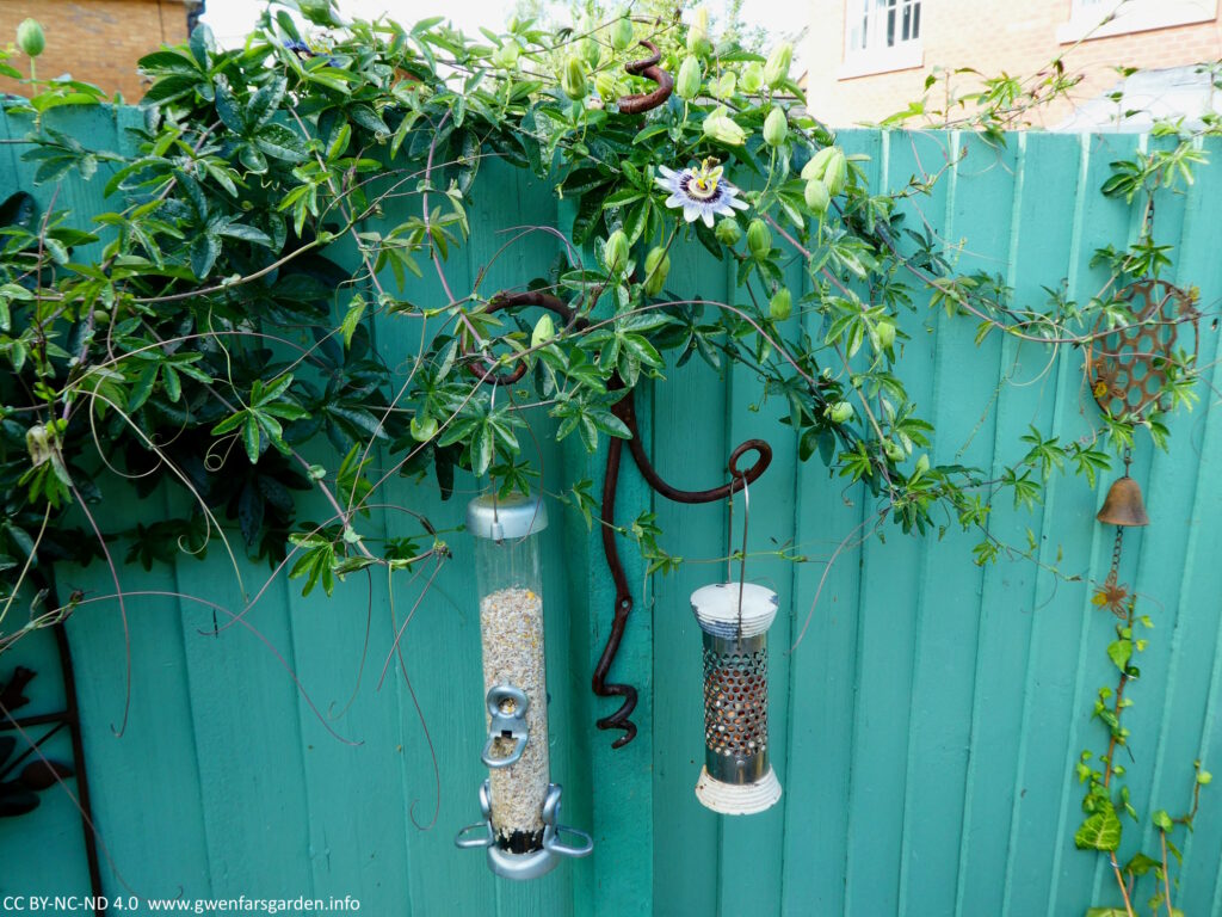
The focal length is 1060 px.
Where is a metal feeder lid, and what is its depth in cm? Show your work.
Pixel: (726, 609)
Edges: (692, 608), (776, 609)
Apparent span = √((776 − 692)² + (609 − 608)²) = 84 px
True span ≈ 7.4 cm
Distance = focal length × true span ÷ apparent span = 1060 × 7.4 ÷ 84 = 93.4 cm
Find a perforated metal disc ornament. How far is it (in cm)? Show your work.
Pixel: (1140, 348)
Edges: (1104, 412), (1176, 287)
Apparent span = √((1176 − 1104)² + (412 − 287)²) = 144 px
True span ≈ 16.0 cm
Distance = focal length × true span ÷ apparent span = 1060 × 16.0 ÷ 144 = 117.8 cm
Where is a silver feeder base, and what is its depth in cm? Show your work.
Pixel: (535, 857)
Edges: (456, 836), (593, 844)
Apparent span = √((593 − 456)² + (844 − 836)²) = 137 px
True span ≈ 12.2 cm
Distance = focal length × true span ÷ apparent span = 1060 × 12.2 ÷ 137 = 94.4 cm
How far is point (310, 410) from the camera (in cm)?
87.8
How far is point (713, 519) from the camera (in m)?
1.09
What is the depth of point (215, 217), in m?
0.82
